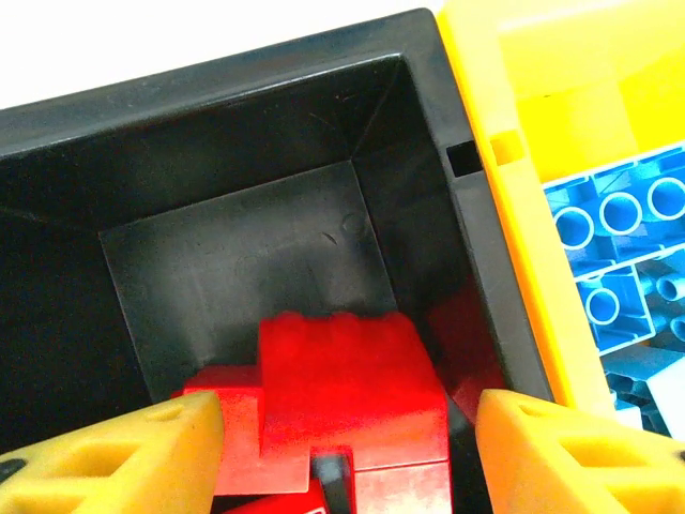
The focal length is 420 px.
**How far is the red lego located at (348, 375) to point (131, 86)?
A) 35 centimeters B) 18 centimeters C) 10 centimeters**
C) 10 centimeters

**Find the distance between the red lego located at (348, 375) and the camera.
A) 4 centimeters B) 13 centimeters C) 9 centimeters D) 6 centimeters**
B) 13 centimeters

**How far is point (460, 195) from point (475, 288) (centimeters)? Round it.**
2 centimeters

**What's the distance to point (426, 290) from the camera position?
A) 12 centimeters B) 19 centimeters C) 8 centimeters D) 30 centimeters**
A) 12 centimeters

**In this photo, does point (131, 86) lie less than 20 centimeters from the point the shot was taken from?
A) Yes B) No**
A) Yes

**Which is farther away in this picture, point (608, 149) or point (475, 288)?
A) point (475, 288) B) point (608, 149)**
B) point (608, 149)

**Judge whether point (402, 313) lies more than 6 centimeters away from the camera.
A) Yes B) No**
A) Yes

**How far is it from point (402, 313) over to point (608, 149)?
A) 3 centimeters B) 5 centimeters C) 11 centimeters D) 1 centimeter**
C) 11 centimeters

